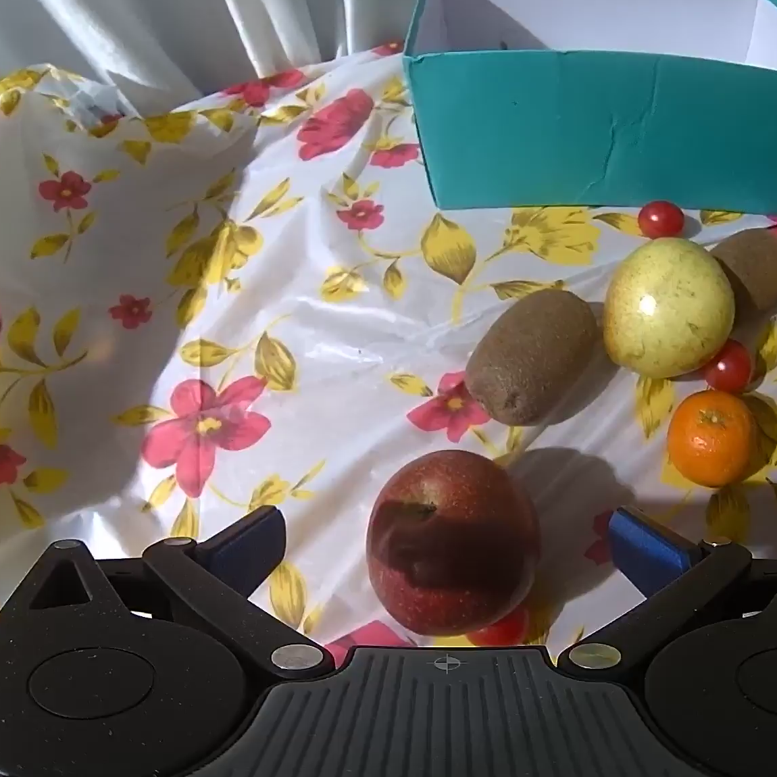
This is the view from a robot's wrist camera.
Q1. How wide is the red speckled apple seen at (453, 544) from the gripper's point of view? A rough figure will do.
A1. 6 cm

Q2. Which one's further back, the teal box seen at (562, 80) or the red speckled apple seen at (453, 544)?
A2. the teal box

Q3. Given the floral cloth seen at (179, 321) and the cherry tomato seen at (659, 217), return the one farther from the camera.
A3. the floral cloth

